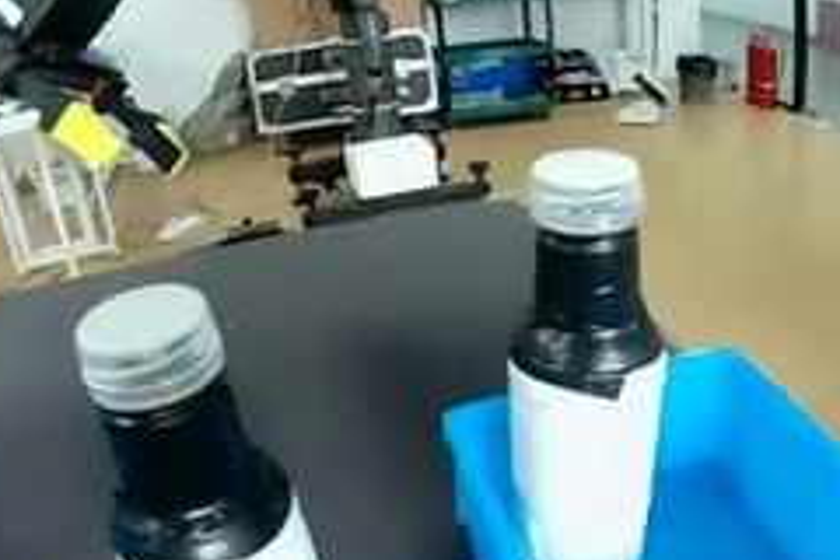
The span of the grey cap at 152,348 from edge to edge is 1.5 in.
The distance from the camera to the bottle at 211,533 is 8.4 in.
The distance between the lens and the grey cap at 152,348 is 7.4 in.
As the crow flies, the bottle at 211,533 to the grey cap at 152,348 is 2.4 in.
